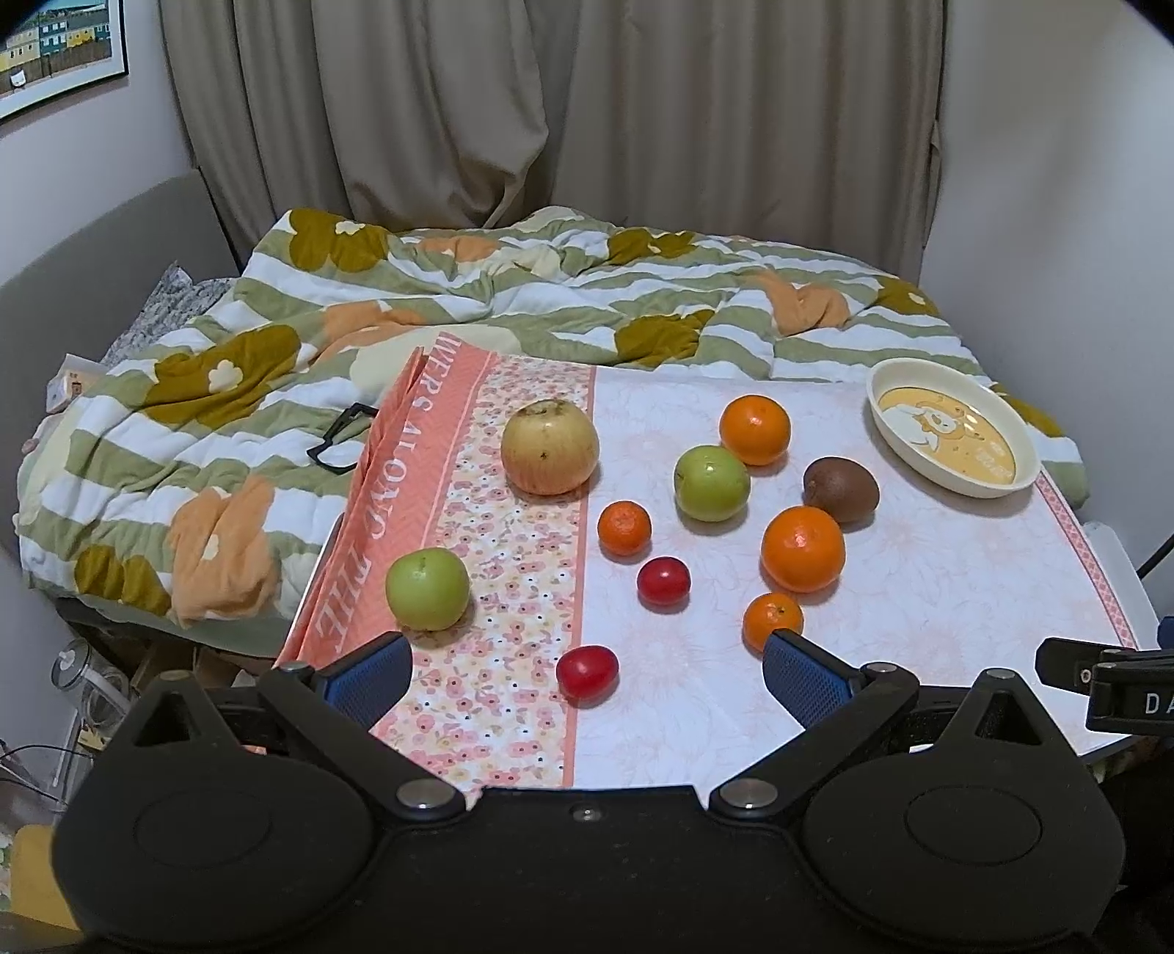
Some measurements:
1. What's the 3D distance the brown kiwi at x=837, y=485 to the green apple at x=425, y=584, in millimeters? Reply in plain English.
Taking depth into account, the brown kiwi at x=837, y=485 and the green apple at x=425, y=584 are 289 millimeters apart.
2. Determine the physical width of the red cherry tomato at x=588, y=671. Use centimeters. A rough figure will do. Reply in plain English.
Measured across, the red cherry tomato at x=588, y=671 comes to 4 centimeters.
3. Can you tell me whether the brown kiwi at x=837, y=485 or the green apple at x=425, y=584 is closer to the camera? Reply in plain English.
Between the brown kiwi at x=837, y=485 and the green apple at x=425, y=584, the lens is nearest to the green apple.
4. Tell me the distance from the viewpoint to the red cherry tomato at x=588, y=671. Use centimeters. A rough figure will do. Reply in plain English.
The camera sees the red cherry tomato at x=588, y=671 at a depth of 29 centimeters.
